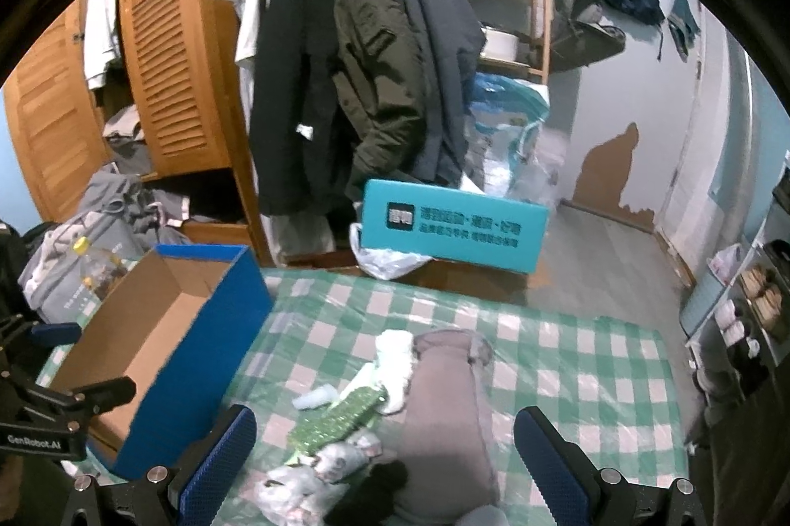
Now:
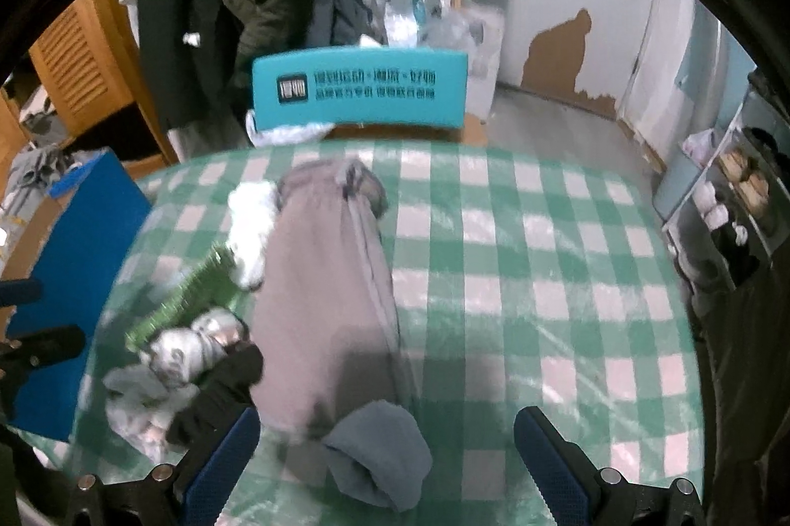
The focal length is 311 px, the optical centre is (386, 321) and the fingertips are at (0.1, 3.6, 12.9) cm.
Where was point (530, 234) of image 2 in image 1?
[581, 389]
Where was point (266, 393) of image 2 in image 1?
[410, 494]
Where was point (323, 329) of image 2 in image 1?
[450, 454]
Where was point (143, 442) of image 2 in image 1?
[285, 519]
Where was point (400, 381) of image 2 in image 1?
[496, 491]
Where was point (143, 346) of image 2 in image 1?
[306, 451]
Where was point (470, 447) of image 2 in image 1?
out of view
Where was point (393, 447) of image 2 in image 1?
out of view
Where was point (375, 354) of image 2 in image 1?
[483, 473]
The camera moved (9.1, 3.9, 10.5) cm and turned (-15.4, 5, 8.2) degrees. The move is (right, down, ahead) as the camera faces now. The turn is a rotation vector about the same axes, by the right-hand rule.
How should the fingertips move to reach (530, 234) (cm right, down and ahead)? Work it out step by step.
Same point in image 1: (581, 389)
Lens distortion: too large to triangulate
Estimated depth ≈ 25.6 cm
Right of the camera ≈ 13.3 cm
Down from the camera ≈ -8.0 cm
Offset = (right, down, depth) - fingertips = (13.3, -8.0, 25.6) - (0.1, 3.6, 12.9) = (13.2, -11.6, 12.7) cm
Between the fingers? no
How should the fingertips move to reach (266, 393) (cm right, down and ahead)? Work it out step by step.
Same point in image 1: (410, 494)
Lens distortion: too large to triangulate
Estimated depth ≈ 18.4 cm
Right of the camera ≈ -7.6 cm
Down from the camera ≈ 4.6 cm
Offset = (right, down, depth) - fingertips = (-7.6, 4.6, 18.4) - (0.1, 3.6, 12.9) = (-7.7, 1.0, 5.5) cm
Between the fingers? no
